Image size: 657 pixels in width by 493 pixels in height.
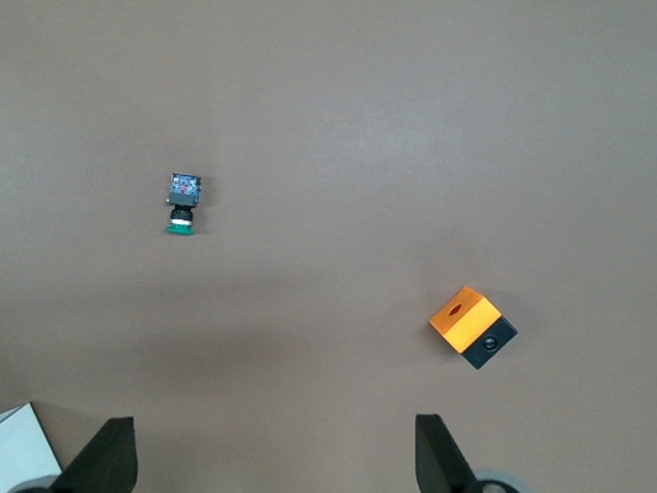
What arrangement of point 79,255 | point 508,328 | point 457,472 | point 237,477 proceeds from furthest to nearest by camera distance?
point 237,477, point 79,255, point 508,328, point 457,472

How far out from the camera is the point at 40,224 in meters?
0.640

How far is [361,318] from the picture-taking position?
2.195 ft

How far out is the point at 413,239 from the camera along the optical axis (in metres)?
0.660

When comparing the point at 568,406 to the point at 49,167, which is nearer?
the point at 49,167

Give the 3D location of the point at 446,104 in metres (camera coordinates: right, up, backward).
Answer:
(0.157, 0.189, -0.642)

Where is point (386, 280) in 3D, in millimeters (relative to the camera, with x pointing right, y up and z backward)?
(80, -47, -664)

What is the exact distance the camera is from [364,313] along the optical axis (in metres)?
0.668

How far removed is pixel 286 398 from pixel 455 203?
0.361m

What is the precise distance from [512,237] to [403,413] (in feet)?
0.955

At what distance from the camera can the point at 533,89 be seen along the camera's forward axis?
0.644 m

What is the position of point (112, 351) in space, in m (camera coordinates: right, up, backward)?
(-0.307, -0.150, -0.661)

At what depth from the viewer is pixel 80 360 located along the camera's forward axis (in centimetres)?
66.1

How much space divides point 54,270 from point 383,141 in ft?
1.603

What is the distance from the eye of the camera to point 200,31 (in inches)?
24.44

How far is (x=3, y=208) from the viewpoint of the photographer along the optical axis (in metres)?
0.636

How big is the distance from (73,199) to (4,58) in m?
0.205

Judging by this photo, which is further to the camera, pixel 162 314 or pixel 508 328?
pixel 162 314

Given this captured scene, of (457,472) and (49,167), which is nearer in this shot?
(457,472)

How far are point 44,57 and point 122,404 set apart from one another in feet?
1.611

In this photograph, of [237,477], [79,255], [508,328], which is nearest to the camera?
[508,328]

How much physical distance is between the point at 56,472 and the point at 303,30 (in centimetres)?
70.8

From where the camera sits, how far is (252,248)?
0.654m
